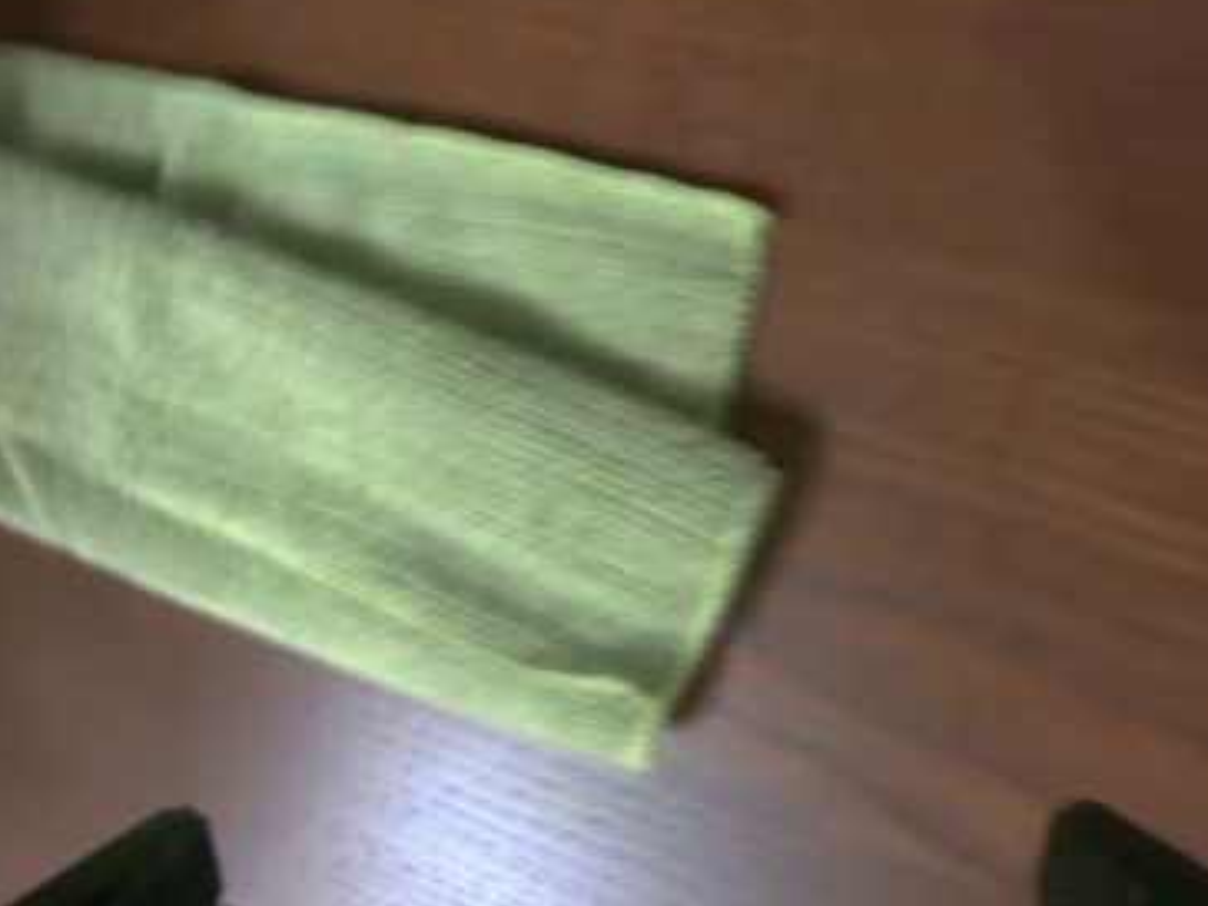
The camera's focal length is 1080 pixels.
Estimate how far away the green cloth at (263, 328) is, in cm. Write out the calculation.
Physical size ≈ 13.5 cm
Edge pixels: (196, 606), (317, 106)
Size in the image = √((317 − 196)² + (606 − 106)²) = 514 px
Distance = focal length × physical size ÷ size in the image = 1080 × 13.5 ÷ 514 = 28.4 cm
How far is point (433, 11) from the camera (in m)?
0.260
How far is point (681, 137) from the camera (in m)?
0.242
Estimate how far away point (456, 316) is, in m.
0.260
